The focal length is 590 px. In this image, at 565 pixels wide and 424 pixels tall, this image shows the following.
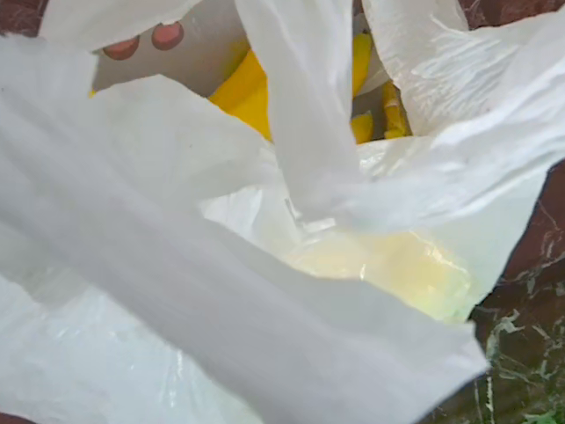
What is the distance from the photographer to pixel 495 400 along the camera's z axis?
412 millimetres

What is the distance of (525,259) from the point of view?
16.54 inches

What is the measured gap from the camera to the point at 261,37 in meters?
0.116

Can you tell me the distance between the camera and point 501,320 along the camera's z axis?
1.362 ft

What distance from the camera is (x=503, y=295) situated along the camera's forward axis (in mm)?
417

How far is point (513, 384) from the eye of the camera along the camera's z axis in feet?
1.357
